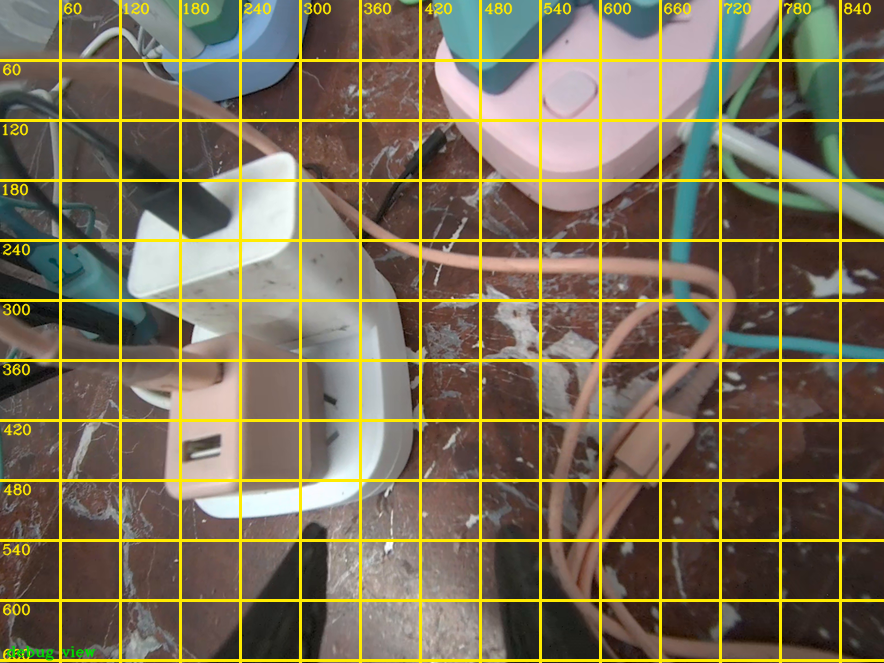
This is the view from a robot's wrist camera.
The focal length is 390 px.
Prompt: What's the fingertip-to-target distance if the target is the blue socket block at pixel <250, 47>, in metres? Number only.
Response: 0.26

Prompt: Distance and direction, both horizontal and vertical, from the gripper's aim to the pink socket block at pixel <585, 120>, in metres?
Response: 0.06 to the right / 0.08 up

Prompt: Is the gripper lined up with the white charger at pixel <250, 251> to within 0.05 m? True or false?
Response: false

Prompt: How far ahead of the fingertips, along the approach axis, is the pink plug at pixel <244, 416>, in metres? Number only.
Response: 0.02

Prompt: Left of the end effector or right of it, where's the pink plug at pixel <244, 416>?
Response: left

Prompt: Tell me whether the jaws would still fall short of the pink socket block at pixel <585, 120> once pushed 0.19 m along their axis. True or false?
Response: false

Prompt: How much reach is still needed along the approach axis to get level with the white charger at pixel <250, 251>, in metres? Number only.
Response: 0.04

